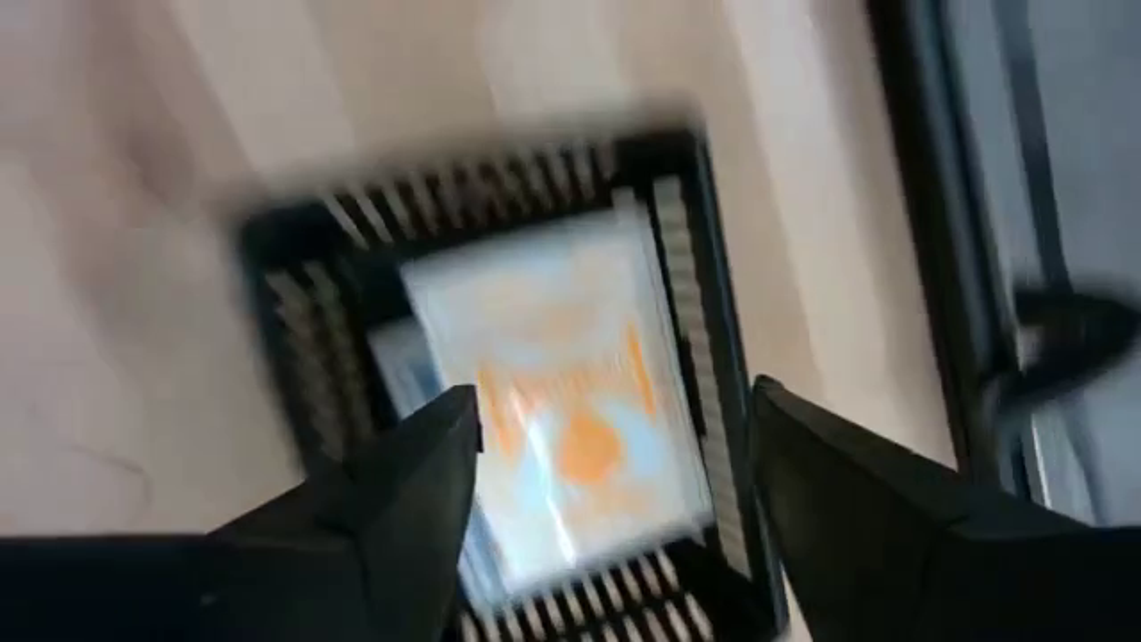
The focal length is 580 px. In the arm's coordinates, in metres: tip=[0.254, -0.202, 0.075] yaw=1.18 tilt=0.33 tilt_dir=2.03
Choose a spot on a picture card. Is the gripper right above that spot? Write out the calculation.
Picture card: pixel (562, 419)
Where the gripper would land: (559, 361)
Offset right in the image ≈ 0.002 m
Offset up in the image ≈ -0.018 m
Image right, in the arm's axes = (cos(yaw), sin(yaw)) = (cos(1.18), sin(1.18)) = (0.381, 0.925)
Image up, in the arm's axes = (-sin(yaw), cos(yaw)) = (-0.925, 0.381)
Move = offset right × image right + offset up × image up = 0.002 × (0.381, 0.925) + (-0.018) × (-0.925, 0.381) = (0.017, -0.005) m
New position = tip + move = (0.254, -0.202) + (0.017, -0.005) = (0.271, -0.207) m
Distance to move = √(0.017² + (-0.005)²) = 0.018 m
Lined up (within 0.02 m)? 0.018 < 0.02, so yes
